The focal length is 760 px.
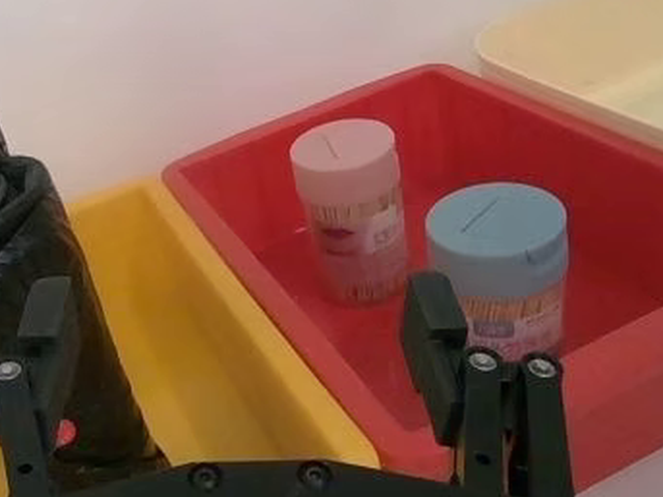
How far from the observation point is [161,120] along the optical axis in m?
0.457

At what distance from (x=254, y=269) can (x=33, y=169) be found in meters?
0.129

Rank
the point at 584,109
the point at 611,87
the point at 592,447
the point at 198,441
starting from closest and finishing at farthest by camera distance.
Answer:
the point at 592,447, the point at 198,441, the point at 584,109, the point at 611,87

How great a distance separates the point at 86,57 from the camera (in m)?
0.416

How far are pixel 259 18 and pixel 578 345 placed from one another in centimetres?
26.4

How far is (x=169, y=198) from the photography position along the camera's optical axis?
38.7cm

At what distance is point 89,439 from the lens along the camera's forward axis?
0.231 m

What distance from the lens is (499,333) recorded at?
0.976 ft

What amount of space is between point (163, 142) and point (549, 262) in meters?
0.265

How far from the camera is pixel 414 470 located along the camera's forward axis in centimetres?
22.8

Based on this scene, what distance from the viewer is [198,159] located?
41.6 cm

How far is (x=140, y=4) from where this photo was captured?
421 mm

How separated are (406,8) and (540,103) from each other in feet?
0.517

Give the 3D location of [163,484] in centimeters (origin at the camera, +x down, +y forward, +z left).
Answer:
(3.5, 11.2, 2.5)

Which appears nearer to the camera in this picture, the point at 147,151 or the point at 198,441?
the point at 198,441

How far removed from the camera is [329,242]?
0.378m

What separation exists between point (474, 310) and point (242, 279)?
0.301 ft

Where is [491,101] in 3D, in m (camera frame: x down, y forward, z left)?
(-0.078, 0.419, -0.083)

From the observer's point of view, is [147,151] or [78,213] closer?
[78,213]

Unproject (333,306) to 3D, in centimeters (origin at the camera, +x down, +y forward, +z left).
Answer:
(3.1, 40.9, 0.0)

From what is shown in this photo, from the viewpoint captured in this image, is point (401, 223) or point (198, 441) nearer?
point (198, 441)

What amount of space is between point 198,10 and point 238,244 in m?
0.179

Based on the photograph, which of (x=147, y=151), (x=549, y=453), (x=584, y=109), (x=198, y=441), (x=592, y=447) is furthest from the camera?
(x=147, y=151)
